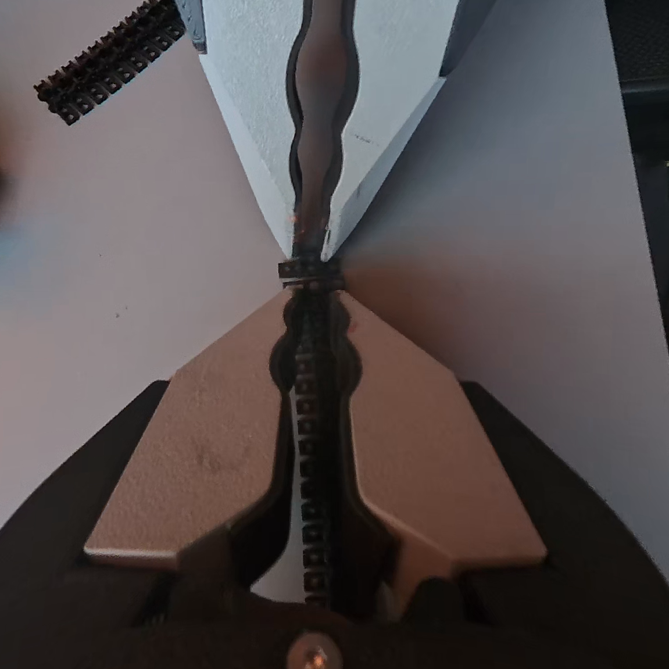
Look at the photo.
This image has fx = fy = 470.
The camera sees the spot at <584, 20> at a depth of 0.193 metres.
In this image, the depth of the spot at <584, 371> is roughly 0.159 metres.
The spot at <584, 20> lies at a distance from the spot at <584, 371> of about 0.143 metres.
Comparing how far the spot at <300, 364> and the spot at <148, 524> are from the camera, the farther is the spot at <300, 364>.
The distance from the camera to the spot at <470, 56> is 0.186 metres.
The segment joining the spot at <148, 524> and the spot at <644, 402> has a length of 0.158 metres.
